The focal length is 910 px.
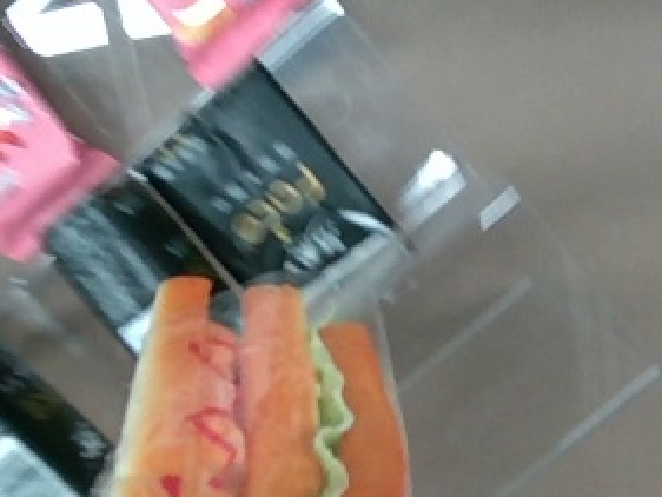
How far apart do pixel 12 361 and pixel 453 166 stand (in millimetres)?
212

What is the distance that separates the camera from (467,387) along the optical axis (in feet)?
1.418

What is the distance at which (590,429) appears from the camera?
437 mm

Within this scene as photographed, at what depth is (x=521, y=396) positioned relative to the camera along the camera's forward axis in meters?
0.434

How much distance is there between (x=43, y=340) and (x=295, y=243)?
6.60 inches

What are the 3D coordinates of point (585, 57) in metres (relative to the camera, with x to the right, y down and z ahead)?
(0.114, -0.085, 0.415)

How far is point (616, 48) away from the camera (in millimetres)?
416

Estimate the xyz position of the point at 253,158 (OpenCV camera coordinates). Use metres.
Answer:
(-0.025, -0.028, 0.295)

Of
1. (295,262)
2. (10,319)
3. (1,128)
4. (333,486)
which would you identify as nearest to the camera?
(333,486)

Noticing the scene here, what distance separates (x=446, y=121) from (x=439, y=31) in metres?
0.039

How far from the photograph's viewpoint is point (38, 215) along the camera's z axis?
0.358 meters

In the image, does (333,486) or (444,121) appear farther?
(444,121)

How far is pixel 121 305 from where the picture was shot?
0.275 metres

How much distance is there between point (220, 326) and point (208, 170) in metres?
0.125

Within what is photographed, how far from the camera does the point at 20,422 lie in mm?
286

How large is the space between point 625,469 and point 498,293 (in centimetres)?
11.0

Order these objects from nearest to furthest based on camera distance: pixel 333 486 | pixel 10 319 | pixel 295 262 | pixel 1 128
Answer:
pixel 333 486 < pixel 295 262 < pixel 1 128 < pixel 10 319

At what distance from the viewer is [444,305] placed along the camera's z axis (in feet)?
1.400

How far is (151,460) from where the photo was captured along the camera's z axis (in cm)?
14.2

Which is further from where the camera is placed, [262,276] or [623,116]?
[623,116]

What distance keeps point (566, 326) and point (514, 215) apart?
0.059 metres

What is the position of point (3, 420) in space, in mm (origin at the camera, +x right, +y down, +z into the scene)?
(-104, 55, 281)
